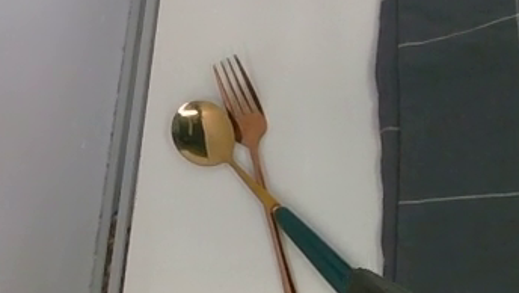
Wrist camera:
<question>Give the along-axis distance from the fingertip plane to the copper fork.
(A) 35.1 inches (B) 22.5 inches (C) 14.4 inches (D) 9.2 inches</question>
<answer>D</answer>
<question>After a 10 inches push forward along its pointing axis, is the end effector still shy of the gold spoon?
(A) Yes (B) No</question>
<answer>B</answer>
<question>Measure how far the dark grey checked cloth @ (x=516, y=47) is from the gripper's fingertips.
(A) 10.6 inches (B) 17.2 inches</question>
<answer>A</answer>
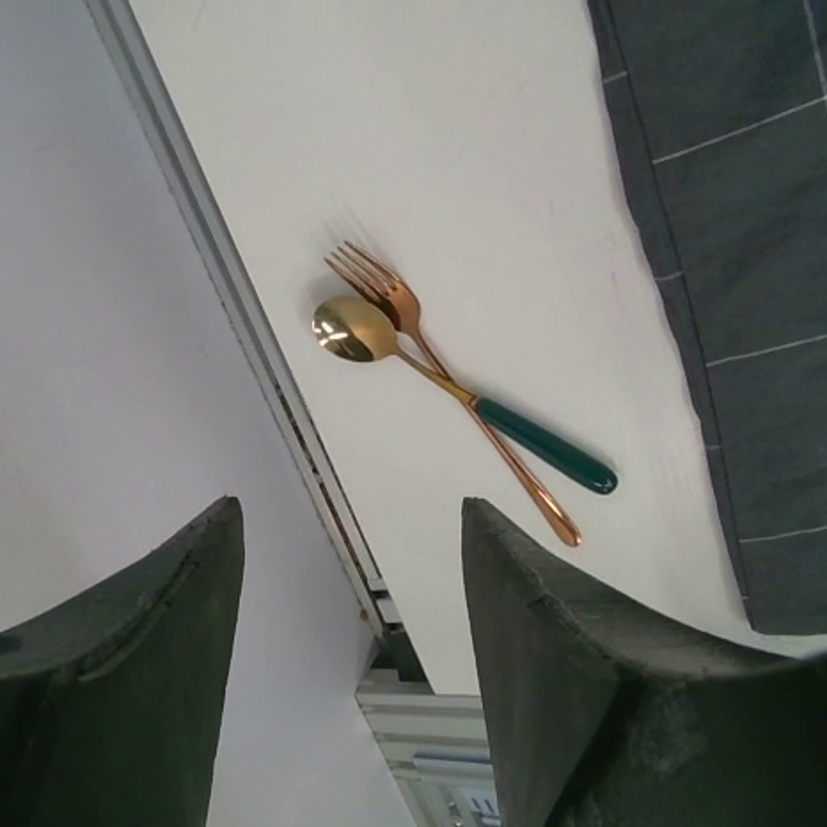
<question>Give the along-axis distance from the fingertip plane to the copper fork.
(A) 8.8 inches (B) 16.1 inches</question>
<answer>A</answer>
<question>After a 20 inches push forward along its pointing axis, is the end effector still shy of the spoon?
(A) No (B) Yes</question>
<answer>A</answer>
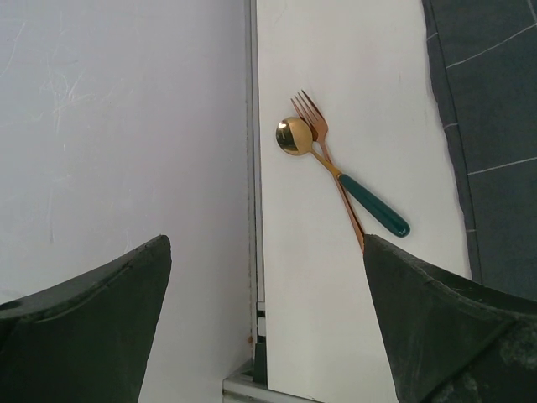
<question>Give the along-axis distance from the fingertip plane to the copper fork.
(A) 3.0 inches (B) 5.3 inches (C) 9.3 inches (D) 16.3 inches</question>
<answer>C</answer>
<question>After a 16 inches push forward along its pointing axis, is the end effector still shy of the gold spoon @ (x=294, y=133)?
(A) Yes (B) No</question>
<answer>B</answer>
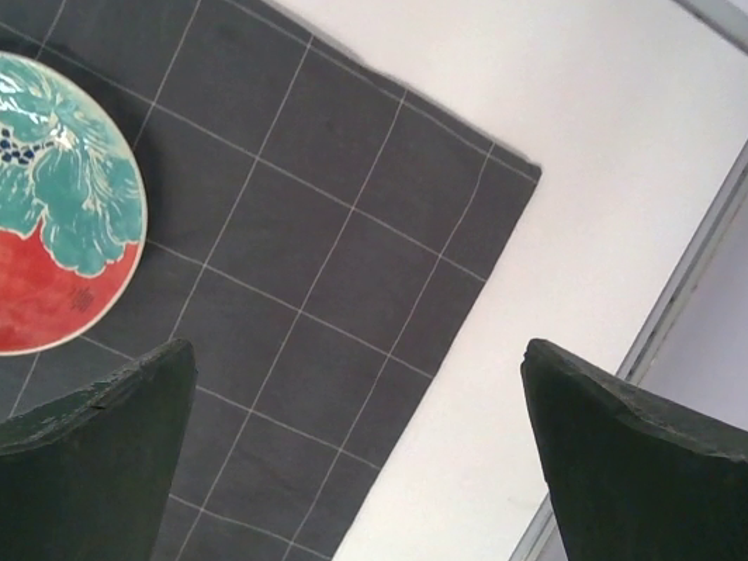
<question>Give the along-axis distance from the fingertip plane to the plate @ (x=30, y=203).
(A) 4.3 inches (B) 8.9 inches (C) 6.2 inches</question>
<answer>B</answer>
